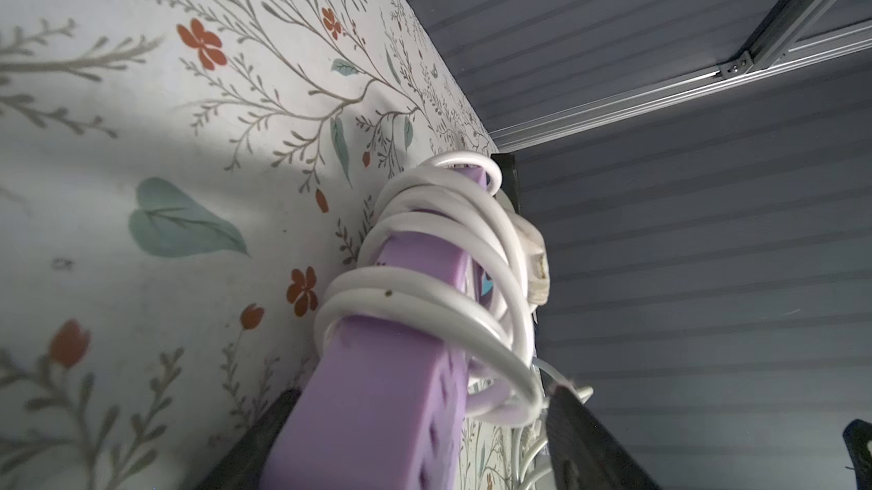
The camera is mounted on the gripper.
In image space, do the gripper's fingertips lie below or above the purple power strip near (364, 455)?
above
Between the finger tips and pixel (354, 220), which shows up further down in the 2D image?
the finger tips
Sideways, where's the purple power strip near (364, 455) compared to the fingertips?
12mm to the left
